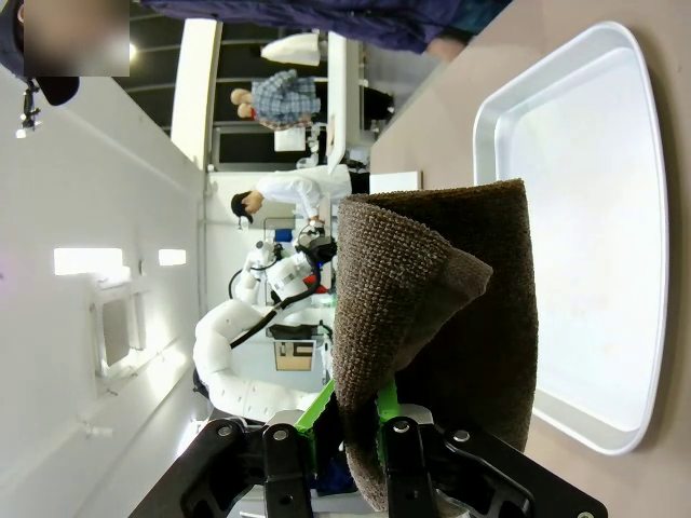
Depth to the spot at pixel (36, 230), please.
1.820 metres.
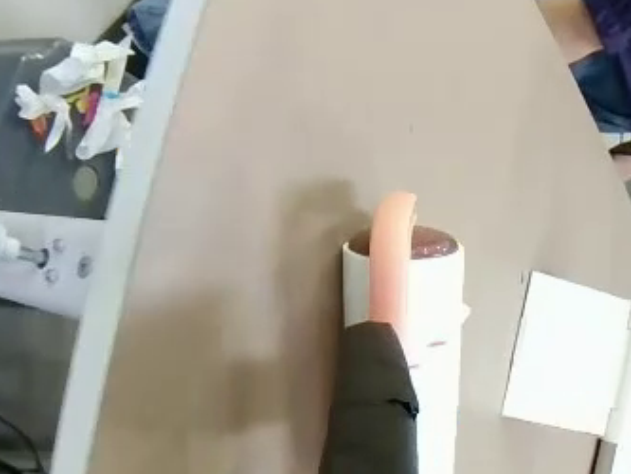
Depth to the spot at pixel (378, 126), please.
0.279 metres.
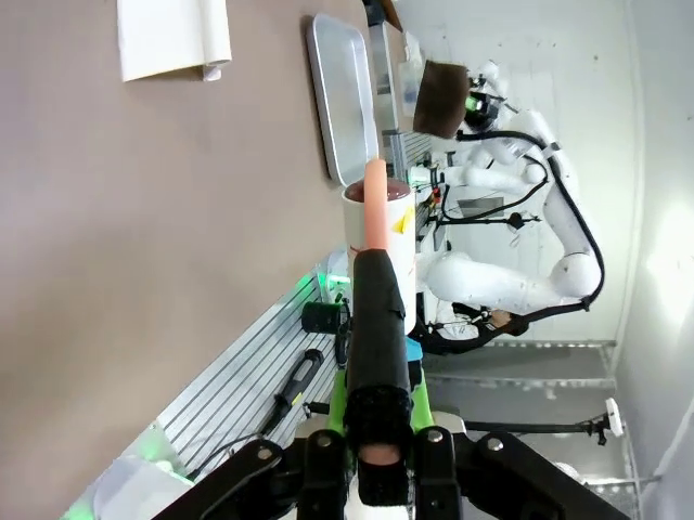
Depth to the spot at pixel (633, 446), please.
2.604 metres.
